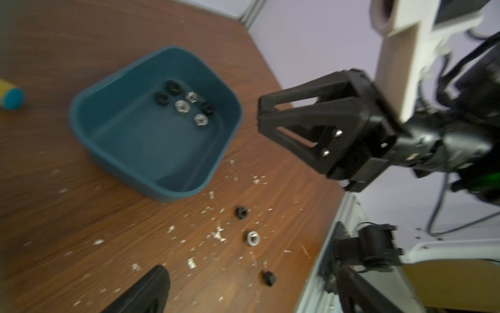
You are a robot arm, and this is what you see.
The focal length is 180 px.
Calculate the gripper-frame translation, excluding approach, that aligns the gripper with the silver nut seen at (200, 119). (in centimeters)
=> 10.0 left, 1.4 up
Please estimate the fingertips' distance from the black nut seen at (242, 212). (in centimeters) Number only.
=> 24.0
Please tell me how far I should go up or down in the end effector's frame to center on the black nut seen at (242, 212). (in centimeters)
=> 13.0 down
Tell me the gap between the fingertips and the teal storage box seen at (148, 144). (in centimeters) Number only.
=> 25.6
